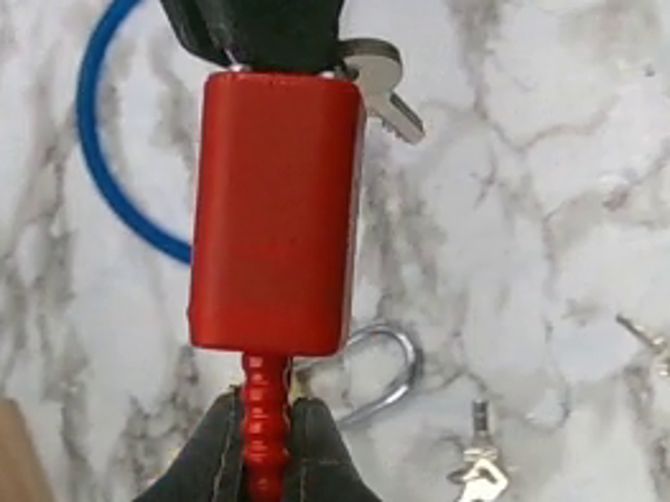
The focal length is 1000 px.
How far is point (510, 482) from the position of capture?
515mm

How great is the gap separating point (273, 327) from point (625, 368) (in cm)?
42.8

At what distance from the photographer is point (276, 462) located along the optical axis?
11.2 cm

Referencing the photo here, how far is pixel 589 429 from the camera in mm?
504

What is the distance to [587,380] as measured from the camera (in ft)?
1.672

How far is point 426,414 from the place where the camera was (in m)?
0.542

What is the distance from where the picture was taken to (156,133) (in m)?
0.656

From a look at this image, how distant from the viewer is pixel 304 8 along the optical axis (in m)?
0.117

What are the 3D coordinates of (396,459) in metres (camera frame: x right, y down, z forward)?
(0.033, 0.115, 0.544)

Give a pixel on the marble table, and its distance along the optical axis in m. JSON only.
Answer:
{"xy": [643, 6], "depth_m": 0.534}

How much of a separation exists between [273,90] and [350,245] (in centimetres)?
1.9

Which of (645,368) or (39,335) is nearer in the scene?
(645,368)

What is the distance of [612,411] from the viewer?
501 mm

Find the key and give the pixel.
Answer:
(380,87)

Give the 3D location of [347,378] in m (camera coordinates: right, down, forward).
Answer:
(0.007, 0.073, 0.565)

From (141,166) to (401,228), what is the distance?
0.625 feet

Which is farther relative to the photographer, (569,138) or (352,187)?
(569,138)

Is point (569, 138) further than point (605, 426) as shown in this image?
Yes

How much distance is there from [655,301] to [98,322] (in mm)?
348
